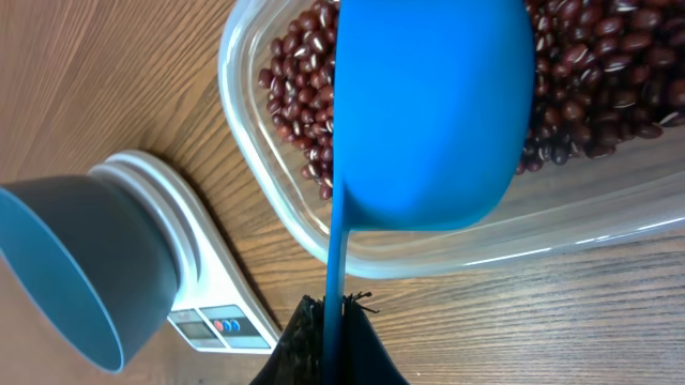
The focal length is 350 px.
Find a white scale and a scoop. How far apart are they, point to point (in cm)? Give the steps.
White scale: pixel (219, 319), depth ≈ 32.3 cm
Scoop: pixel (436, 57), depth ≈ 9.0 cm
Gap in the image plane ≈ 20.7 cm
Depth gap = 32.3 - 9.0 = 23.3 cm
Straight-line distance = sqrt(gap in the image plane^2 + depth gap^2) = sqrt(20.7^2 + 23.3^2) = 31.2 cm
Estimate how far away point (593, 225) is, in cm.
9.1
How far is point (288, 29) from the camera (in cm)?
12.9
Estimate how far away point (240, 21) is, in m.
0.120
